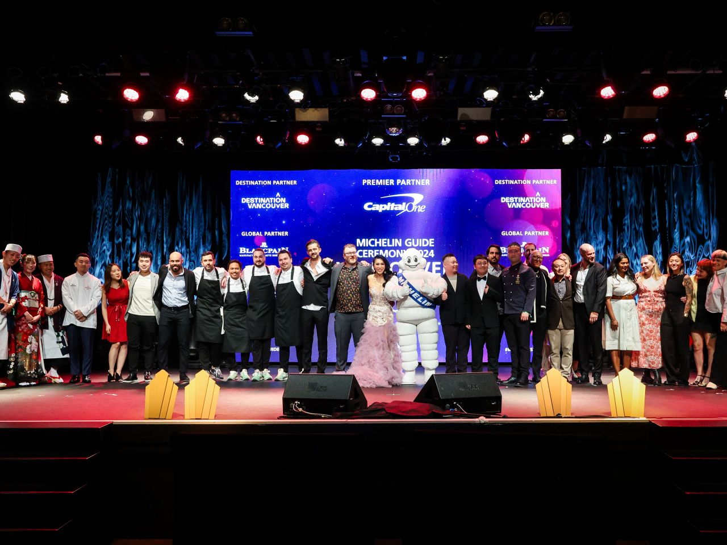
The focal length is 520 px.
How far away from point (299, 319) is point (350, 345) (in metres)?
2.03

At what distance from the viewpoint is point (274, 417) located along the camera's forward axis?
14.5 feet

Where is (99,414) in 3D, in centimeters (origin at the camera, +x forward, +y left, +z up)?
(468, 236, -127)

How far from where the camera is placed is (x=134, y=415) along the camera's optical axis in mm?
4621

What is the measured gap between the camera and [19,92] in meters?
6.45

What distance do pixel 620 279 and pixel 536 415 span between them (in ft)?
9.05

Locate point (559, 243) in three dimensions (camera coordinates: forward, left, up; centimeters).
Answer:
(865, -324, 48)

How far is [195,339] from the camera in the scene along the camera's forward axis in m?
6.69

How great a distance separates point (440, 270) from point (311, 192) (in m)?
2.51

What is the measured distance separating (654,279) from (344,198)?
473 cm

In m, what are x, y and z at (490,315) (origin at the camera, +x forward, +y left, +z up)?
(6.67, -1.62, -0.55)

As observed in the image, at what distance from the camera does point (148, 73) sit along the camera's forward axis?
647cm

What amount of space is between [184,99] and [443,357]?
17.8 feet

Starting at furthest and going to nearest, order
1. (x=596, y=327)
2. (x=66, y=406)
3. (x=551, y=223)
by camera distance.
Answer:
(x=551, y=223)
(x=596, y=327)
(x=66, y=406)

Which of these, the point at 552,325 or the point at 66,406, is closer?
the point at 66,406

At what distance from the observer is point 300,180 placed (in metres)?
8.78

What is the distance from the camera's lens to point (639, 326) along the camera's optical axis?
6457 millimetres

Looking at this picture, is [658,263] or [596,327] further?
[658,263]

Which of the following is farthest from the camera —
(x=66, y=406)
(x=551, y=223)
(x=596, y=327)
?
(x=551, y=223)

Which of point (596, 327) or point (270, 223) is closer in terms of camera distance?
point (596, 327)

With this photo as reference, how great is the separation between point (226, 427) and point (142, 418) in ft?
7.76

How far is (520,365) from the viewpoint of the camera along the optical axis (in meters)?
6.48

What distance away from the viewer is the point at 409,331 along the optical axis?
248 inches
